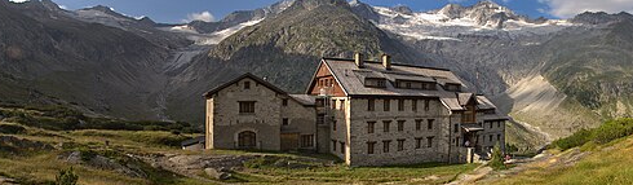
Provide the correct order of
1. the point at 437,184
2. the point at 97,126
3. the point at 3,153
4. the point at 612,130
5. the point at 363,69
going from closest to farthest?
the point at 3,153
the point at 437,184
the point at 612,130
the point at 363,69
the point at 97,126

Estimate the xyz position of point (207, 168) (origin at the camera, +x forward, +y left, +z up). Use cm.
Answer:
(3689, 940, -660)

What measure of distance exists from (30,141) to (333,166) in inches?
1108

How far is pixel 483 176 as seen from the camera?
3395cm

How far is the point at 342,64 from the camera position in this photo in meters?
57.0

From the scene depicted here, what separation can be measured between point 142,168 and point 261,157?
14.7m

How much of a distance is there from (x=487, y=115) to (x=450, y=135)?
45.9ft

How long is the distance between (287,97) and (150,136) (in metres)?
17.9

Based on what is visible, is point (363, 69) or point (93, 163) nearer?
point (93, 163)

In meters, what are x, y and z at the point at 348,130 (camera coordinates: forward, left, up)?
(50.63, -3.88, -4.54)

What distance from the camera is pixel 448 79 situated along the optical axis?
216ft

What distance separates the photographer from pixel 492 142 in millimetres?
69808

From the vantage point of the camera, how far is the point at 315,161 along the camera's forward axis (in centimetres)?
4725

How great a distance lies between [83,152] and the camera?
29.6m

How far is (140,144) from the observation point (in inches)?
1987

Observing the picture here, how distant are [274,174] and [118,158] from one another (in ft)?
46.1

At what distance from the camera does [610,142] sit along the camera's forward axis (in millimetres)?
38781

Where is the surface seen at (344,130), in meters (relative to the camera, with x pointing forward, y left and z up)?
(51.71, -3.48, -4.63)

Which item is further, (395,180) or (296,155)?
(296,155)

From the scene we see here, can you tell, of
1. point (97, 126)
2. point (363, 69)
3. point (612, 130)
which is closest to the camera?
point (612, 130)

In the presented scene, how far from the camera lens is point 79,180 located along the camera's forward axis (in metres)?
23.7

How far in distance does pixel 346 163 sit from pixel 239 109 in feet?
47.0
